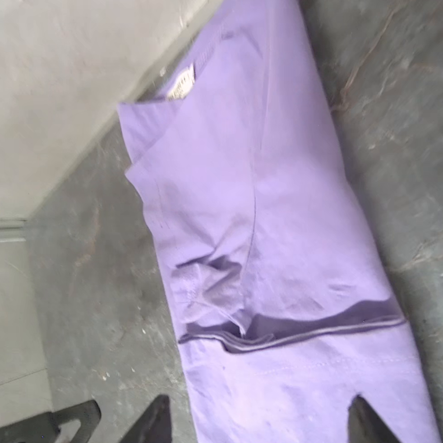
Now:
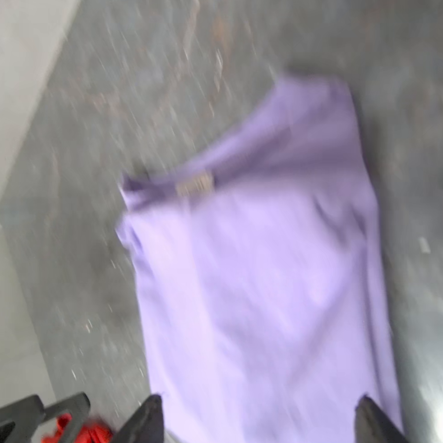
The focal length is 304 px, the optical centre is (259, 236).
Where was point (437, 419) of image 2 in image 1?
out of view
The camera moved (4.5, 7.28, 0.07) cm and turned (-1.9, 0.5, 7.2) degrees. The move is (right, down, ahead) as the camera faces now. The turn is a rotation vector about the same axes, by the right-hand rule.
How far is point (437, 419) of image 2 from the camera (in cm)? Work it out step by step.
Same point in image 1: out of view, so can't triangulate
Estimated depth ≈ 15.1 cm
